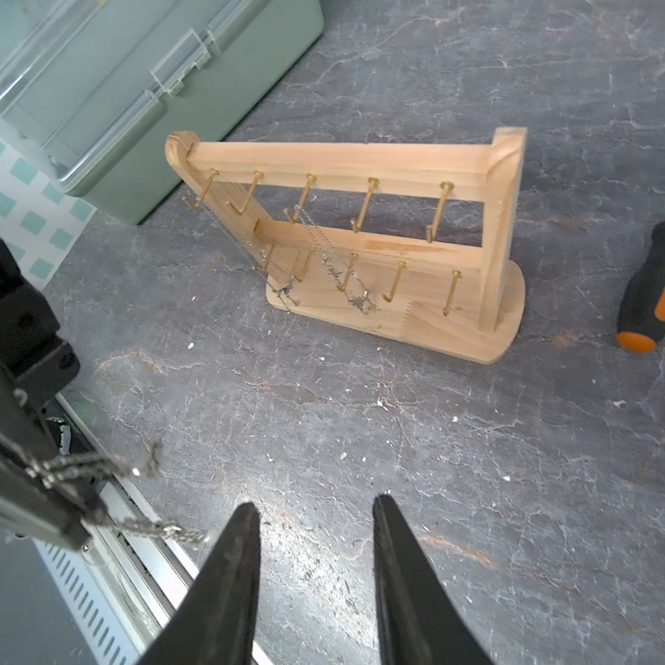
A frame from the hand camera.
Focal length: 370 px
<question>Does sliding the light-wood jewelry display stand seen at (430, 294) across to the gold peg seen at (445, 185) bring it closer to the camera or take it farther from the camera?</question>
<answer>closer</answer>
<question>What lateral direction should the gripper take to approach the gold peg seen at (445, 185)?</question>
<answer>right</answer>
<question>Can you tell if the light-wood jewelry display stand seen at (430, 294) is to the right of your hand? Write 1 for yes and 0 for no.</question>
<answer>1</answer>
<question>Judging by the image, which way, down or up, should the gold peg seen at (445, 185) go to reach the light-wood jewelry display stand seen at (430, 294)?</question>
<answer>down</answer>
